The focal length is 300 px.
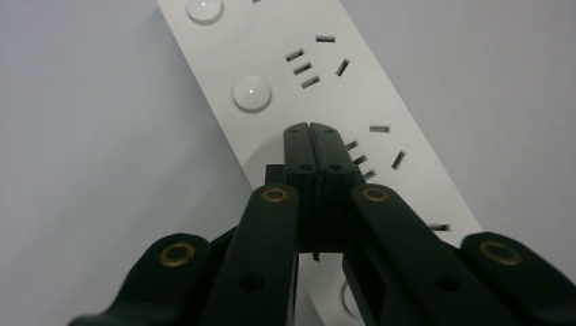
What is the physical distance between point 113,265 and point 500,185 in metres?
0.182

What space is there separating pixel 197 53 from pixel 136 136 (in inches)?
2.11

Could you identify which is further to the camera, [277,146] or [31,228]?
[31,228]

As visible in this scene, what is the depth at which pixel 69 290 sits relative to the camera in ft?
0.416

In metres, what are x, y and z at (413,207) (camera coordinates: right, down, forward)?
(0.046, 0.016, 0.107)

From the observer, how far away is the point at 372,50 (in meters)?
0.151

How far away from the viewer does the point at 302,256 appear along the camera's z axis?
0.096 metres

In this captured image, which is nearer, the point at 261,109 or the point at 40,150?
the point at 261,109

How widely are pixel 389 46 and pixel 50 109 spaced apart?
17.2cm

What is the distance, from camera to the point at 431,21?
0.155 m

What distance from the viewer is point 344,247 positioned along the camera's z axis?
0.080 metres

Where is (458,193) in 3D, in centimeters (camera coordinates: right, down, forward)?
(6.3, 1.2, 10.8)

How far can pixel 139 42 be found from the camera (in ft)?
0.491

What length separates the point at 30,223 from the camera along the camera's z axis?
132 millimetres

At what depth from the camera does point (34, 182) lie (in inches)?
5.34

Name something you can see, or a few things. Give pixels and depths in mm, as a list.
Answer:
- power strip (326, 87): 115 mm

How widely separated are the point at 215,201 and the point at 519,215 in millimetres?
142
